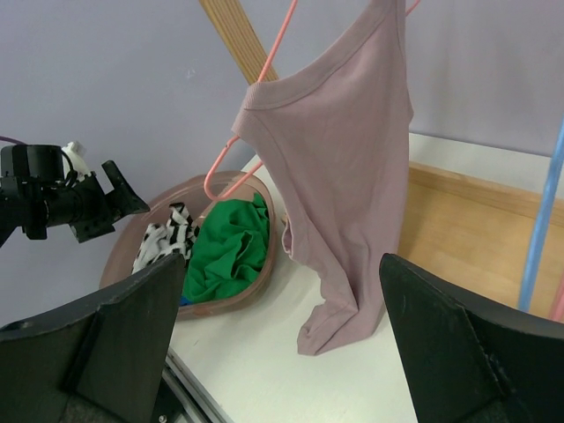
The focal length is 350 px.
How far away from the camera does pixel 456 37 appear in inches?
22.35

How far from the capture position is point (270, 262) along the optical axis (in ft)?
2.053

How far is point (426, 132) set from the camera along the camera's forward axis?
78.7 cm

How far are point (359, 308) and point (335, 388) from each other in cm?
12.8

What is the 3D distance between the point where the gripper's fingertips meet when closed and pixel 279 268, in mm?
582

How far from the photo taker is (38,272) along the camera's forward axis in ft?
2.456

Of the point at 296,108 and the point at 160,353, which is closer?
the point at 160,353

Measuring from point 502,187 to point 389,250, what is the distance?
23.1 centimetres

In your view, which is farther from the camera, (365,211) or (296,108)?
(365,211)

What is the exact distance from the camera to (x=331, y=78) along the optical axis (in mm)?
376

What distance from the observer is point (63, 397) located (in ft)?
0.225

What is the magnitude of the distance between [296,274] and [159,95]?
0.523 m

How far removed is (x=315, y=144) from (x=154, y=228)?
56.9cm

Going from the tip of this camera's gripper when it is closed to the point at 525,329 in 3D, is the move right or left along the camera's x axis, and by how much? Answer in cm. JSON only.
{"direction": "right", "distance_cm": 5.0}

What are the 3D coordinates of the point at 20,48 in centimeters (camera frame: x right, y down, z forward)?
(-47.2, -29.7, 60.9)

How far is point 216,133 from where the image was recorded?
37.30 inches

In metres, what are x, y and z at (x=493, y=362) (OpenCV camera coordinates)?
(0.042, 0.030, 0.069)

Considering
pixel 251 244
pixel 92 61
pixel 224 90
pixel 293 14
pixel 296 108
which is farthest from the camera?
pixel 224 90

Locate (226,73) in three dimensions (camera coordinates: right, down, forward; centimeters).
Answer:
(-15.5, -37.5, 90.8)

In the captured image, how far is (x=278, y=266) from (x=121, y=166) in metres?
0.433

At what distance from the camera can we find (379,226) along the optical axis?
1.761 feet

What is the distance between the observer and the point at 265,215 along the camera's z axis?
0.704 meters

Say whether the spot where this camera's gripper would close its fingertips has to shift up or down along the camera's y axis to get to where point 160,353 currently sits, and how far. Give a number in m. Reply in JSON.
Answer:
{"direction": "down", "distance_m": 0.029}

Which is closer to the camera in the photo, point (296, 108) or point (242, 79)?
point (296, 108)

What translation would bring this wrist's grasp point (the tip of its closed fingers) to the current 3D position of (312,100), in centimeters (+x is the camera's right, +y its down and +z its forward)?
(3.0, -13.9, 21.0)

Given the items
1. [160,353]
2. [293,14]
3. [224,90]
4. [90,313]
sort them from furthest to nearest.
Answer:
1. [224,90]
2. [293,14]
3. [160,353]
4. [90,313]

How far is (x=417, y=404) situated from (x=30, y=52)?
80.2 centimetres
